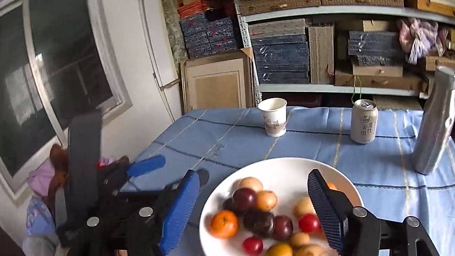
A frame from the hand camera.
<question>Poking the red tomato at (309, 222) so it moves away from the image's vertical centre line: right or left side?</question>
<answer>left</answer>
<question>If the rule is 'grab the paper cup unless it is closer to the camera than the red tomato at (309, 222)', should the paper cup be grabbed?</question>
<answer>yes</answer>
<question>If someone viewed this photo upside down, would the red tomato at (309, 222) look lower than the paper cup to them?</question>
<answer>no</answer>
